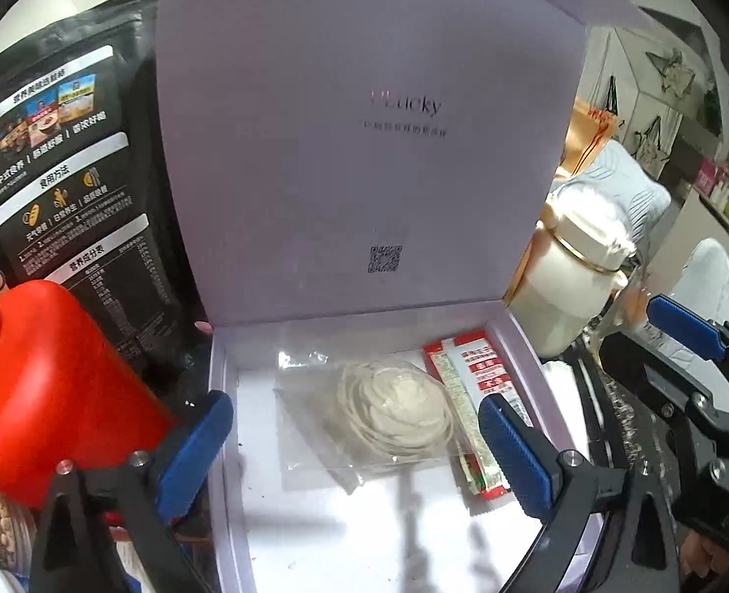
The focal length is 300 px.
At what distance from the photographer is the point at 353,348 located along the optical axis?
0.227m

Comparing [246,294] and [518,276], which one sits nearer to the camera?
[246,294]

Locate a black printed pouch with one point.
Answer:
(69, 170)

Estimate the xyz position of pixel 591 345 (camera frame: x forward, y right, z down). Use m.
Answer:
(0.281, 0.270, 0.054)

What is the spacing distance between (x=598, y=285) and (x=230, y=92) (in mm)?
266

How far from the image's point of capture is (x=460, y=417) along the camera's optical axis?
0.195 m

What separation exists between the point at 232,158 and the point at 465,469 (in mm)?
228

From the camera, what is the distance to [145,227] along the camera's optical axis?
13.3 centimetres

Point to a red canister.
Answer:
(59, 382)

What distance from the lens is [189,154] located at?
0.357 ft

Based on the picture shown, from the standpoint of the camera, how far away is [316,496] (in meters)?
0.164

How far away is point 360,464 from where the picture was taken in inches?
6.99

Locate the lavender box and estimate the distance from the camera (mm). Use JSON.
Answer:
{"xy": [226, 466], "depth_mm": 143}

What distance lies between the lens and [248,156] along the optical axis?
118mm

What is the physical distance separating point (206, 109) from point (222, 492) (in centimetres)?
18.7

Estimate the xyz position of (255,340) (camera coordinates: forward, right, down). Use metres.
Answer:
(0.196, -0.075, 0.030)

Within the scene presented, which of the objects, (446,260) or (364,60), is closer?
(364,60)

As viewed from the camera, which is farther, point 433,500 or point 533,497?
point 433,500

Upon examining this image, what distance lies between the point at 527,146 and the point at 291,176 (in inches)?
5.21

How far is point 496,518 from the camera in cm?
16.0
